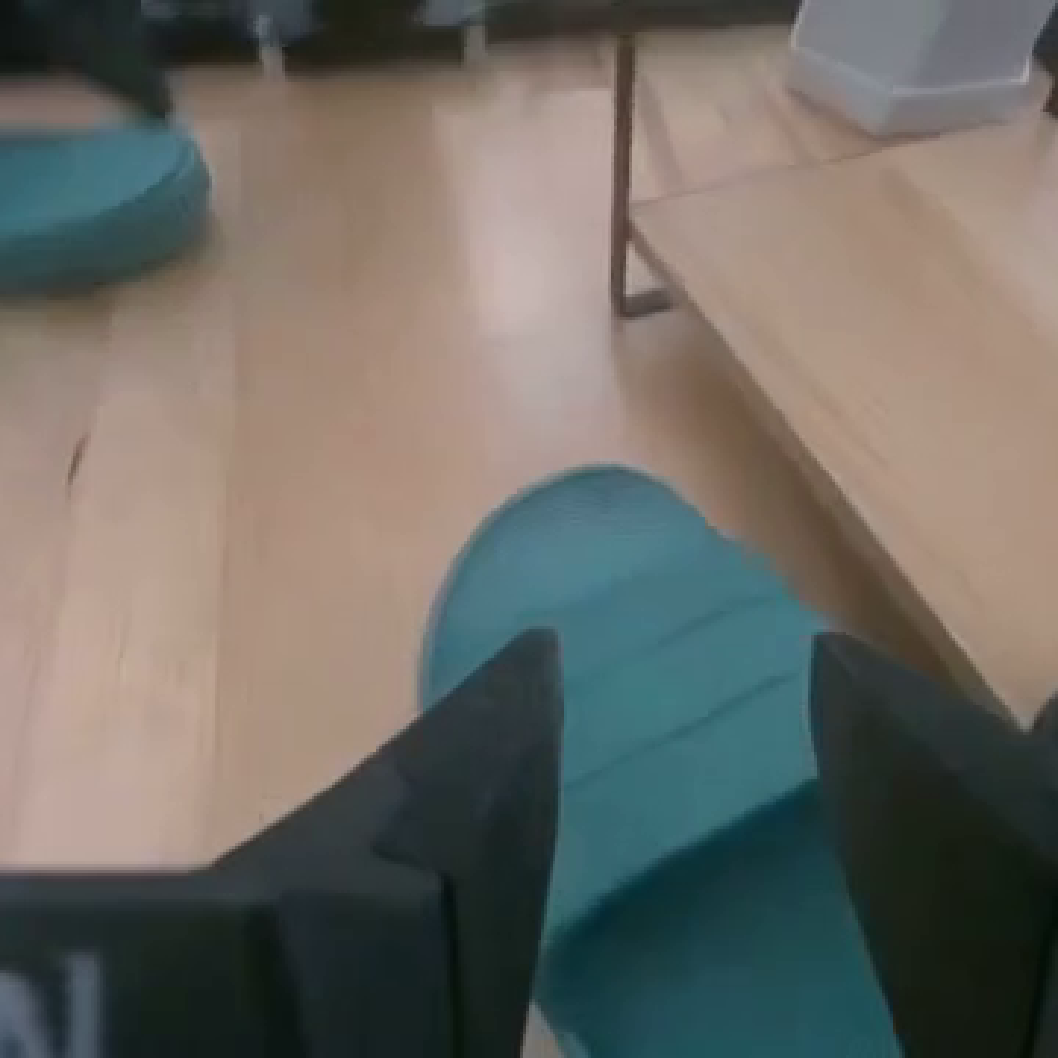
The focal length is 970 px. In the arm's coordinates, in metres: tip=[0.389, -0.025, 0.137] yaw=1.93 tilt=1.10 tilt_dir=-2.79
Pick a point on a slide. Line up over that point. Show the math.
Slide: pixel (656, 739)
Spot straight below the gripper: (664, 981)
Error right in the image ≈ -0.002 m
Error up in the image ≈ 0.041 m
Image right, in the arm's axes = (cos(yaw), sin(yaw)) = (cos(1.93), sin(1.93)) = (-0.352, 0.936)
Image up, in the arm's axes = (-sin(yaw), cos(yaw)) = (-0.936, -0.352)
Move = error right · image right + error up · image up = -0.002 · (-0.352, 0.936) + 0.041 · (-0.936, -0.352) = (-0.038, -0.016) m
Goal = tip + move = (0.389, -0.025) + (-0.038, -0.016) = (0.351, -0.041) m
Length of the move = √((-0.038)² + (-0.016)²) = 0.041 m
Lined up to begin with (within 0.02 m)? 0.041 ≥ 0.02, so no
